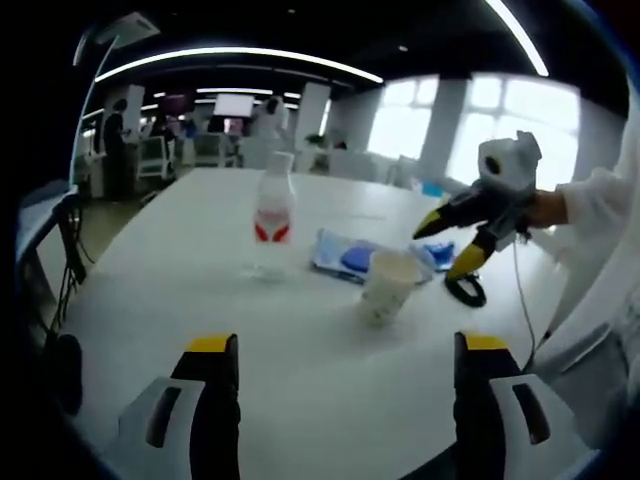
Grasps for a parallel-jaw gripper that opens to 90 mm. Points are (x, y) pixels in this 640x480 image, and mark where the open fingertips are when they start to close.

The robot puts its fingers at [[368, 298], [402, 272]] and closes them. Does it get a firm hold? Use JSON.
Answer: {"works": false, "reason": "blocked"}

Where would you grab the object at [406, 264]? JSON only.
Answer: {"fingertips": [[356, 270], [418, 297]]}

